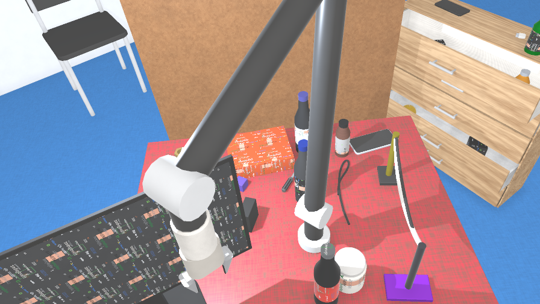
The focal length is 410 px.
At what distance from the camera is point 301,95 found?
122.2 centimetres

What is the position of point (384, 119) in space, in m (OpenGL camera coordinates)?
(0.409, 0.117, -1.458)

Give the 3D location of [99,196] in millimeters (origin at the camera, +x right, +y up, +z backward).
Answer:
(-933, -242, -2237)

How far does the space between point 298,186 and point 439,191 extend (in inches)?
16.79

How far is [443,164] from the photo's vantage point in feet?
6.979

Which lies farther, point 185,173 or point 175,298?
point 175,298

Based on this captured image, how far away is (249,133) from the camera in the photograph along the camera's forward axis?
1382mm

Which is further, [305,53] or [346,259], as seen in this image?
[305,53]

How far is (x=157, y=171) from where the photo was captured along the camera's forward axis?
54.7cm

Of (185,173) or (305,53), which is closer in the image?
(185,173)

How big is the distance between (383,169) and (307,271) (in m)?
0.414

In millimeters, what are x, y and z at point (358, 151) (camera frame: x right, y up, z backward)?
(293, 3, -1349)

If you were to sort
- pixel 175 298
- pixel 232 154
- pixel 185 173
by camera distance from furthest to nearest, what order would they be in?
1. pixel 232 154
2. pixel 175 298
3. pixel 185 173

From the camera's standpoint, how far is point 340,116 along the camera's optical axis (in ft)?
5.868

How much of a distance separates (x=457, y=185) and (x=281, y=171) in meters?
1.201

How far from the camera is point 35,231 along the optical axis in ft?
6.901

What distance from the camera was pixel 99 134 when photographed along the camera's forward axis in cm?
259.5

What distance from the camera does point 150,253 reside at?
31.53 inches

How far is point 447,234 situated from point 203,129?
2.759 ft

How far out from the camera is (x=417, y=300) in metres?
0.990

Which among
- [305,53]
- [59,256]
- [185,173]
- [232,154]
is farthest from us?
[305,53]

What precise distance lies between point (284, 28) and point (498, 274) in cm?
165.7

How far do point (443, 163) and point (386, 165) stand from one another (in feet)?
3.182
